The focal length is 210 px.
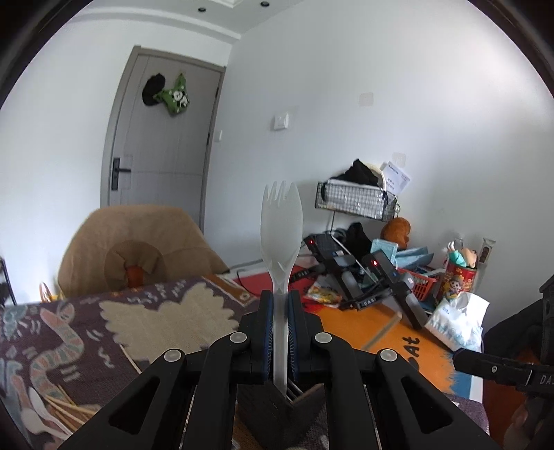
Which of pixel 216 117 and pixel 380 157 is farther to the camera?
pixel 216 117

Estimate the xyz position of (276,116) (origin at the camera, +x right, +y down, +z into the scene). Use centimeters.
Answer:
(-1.1, -68.9, 103.5)

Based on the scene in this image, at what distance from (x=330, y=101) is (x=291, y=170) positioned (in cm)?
39.4

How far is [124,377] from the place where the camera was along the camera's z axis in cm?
18.2

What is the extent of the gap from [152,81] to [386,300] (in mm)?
1837

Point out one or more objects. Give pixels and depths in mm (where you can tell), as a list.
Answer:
- black mesh utensil holder (277, 412)
- white spoon (38, 412)
- white plastic spork (281, 235): 131 mm
- tan chair (139, 249): 550 mm

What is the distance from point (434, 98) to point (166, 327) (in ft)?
3.32

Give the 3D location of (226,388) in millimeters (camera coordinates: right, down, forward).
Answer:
(-15, 44, 51)

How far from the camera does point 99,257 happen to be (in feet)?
1.54

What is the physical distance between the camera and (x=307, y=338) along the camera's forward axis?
7.8 cm

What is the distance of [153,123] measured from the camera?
3.932ft

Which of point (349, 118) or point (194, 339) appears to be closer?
point (194, 339)

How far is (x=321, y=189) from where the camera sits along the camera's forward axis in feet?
2.34

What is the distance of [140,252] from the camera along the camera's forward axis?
0.55 meters

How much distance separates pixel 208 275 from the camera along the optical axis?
1.764 feet

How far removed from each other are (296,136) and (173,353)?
1.06 m

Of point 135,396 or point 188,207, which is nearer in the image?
point 135,396

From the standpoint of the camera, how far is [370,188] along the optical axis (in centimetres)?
58.5
